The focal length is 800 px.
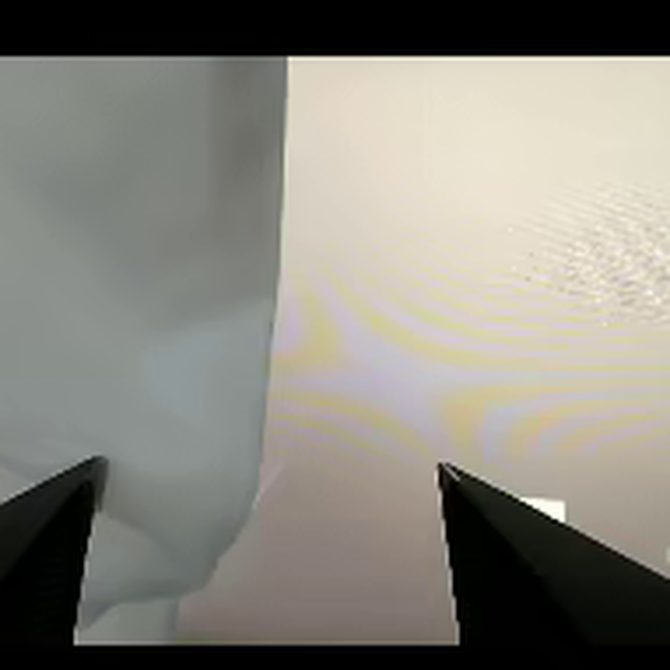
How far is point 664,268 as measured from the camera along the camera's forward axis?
0.159m

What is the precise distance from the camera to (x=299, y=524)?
20.0cm

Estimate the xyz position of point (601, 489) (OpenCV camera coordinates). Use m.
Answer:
(0.057, 0.033, 0.175)

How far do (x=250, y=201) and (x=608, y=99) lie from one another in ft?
0.238

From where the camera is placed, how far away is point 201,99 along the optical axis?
0.173m

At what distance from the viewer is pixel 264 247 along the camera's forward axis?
0.180 m

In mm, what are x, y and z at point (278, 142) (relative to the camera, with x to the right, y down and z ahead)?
(-12, -41, 172)

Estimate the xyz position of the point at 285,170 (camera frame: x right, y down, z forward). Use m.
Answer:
(-0.011, -0.035, 0.173)

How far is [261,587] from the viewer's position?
0.210m

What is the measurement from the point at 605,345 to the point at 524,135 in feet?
0.145

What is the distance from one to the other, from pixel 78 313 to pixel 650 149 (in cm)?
12.9

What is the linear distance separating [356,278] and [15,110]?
89mm

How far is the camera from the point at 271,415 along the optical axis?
0.633 ft

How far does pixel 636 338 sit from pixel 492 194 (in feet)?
0.131

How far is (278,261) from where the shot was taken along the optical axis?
0.592 ft

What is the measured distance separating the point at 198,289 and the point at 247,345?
1.7cm

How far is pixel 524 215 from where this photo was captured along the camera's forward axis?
6.42 inches

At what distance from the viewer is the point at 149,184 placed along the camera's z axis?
0.598ft
